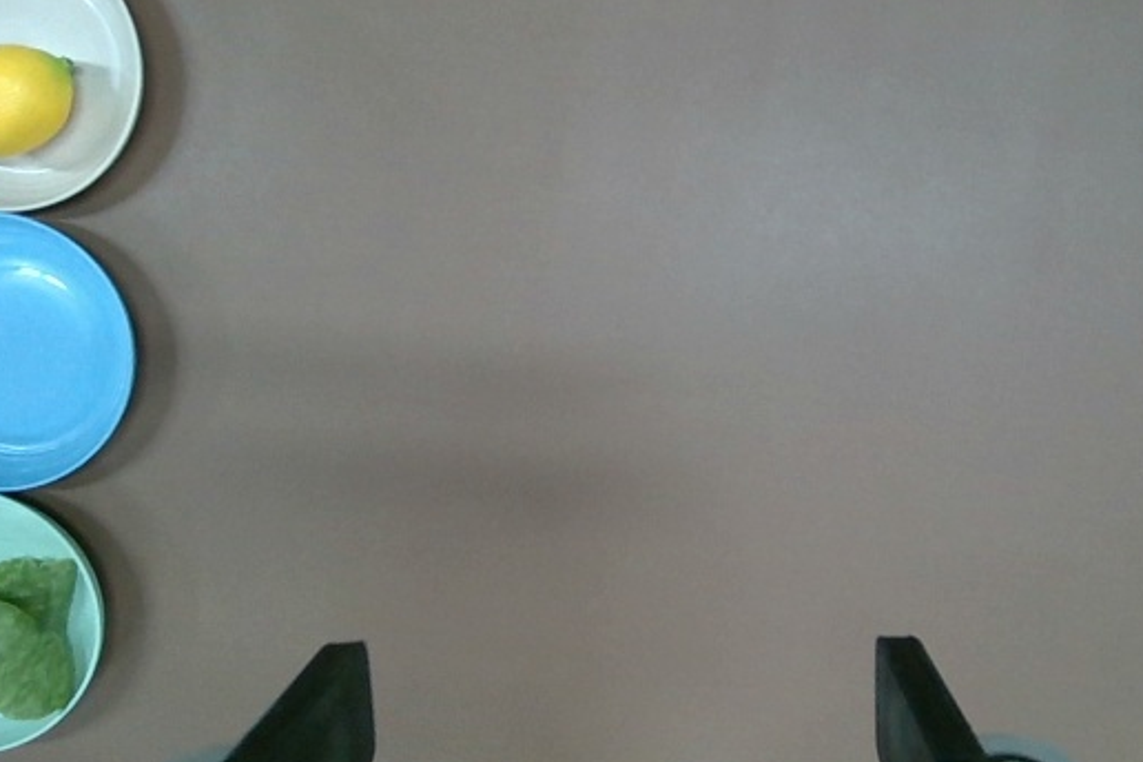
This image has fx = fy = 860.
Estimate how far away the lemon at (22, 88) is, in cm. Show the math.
Actual span ≈ 7.1 cm
Endpoints: (22, 45), (22, 153)
Span in pixels = 153 - 45 = 108 px
Distance from the camera = focal length · actual span / span in pixels = 860 · 7.1 / 108 = 56.5 cm
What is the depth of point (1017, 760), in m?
0.108
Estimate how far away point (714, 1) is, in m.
0.600
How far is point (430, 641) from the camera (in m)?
0.635
